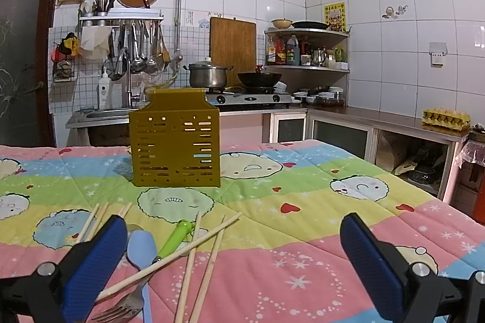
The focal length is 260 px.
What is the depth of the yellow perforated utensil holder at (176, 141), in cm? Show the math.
Real span ≈ 15.2 cm
Edge pixels: (129, 134), (220, 132)
Span in pixels = √((220 - 129)² + (134 - 132)²) = 91 px
Distance from the camera = focal length · real span / span in pixels = 260 · 15.2 / 91 = 43.4 cm
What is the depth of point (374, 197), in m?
0.340
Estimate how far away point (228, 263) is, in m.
0.235
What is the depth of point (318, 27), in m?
1.959
